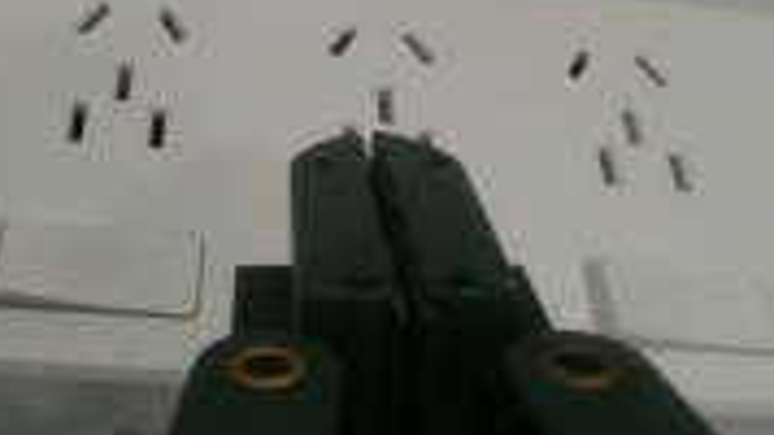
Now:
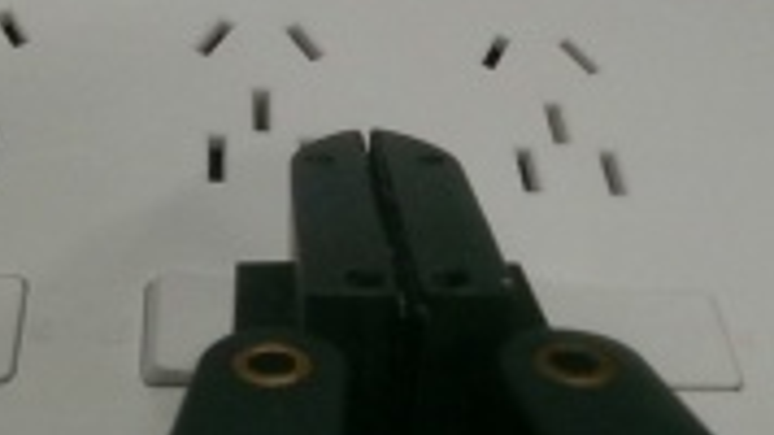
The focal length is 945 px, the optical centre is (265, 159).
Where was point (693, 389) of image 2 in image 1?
[740, 353]
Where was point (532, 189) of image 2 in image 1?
[611, 182]
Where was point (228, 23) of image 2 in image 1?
[353, 29]
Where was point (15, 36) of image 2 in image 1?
[175, 33]
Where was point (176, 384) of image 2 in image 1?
hidden
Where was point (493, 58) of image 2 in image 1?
[577, 69]
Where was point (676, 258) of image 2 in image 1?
[732, 245]
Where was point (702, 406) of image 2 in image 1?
[752, 366]
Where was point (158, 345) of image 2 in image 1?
hidden
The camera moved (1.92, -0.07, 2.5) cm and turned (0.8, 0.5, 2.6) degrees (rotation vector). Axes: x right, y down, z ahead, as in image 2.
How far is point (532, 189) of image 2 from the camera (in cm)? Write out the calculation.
Match in image 1: (611, 182)
Lens distortion: small
With the camera's turn undone = (611, 182) rotated by (-0.8, -0.5, -2.6) degrees = (603, 180)
Parallax in x = 603 − 532 = 71 px
Pixels from centre = 603 − 265 = 338 px
Depth = (focal length × move right − pixels from centre × move ahead) / parallax = (945 × 1.92 − 338 × 2.5) / 71 = (1814.4 − 845) / 71 = 969.4 / 71 = 13.7 cm
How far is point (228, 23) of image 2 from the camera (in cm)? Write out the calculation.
Match in image 1: (353, 29)
Lens distortion: small
With the camera's turn undone = (353, 29) rotated by (-0.8, -0.5, -2.6) degrees = (339, 39)
Parallax in x = 339 − 228 = 111 px
Pixels from centre = 339 − 265 = 74 px
Depth = (focal length × move right − pixels from centre × move ahead) / parallax = (945 × 1.92 − 74 × 2.5) / 111 = (1814.4 − 185) / 111 = 1629.4 / 111 = 14.7 cm
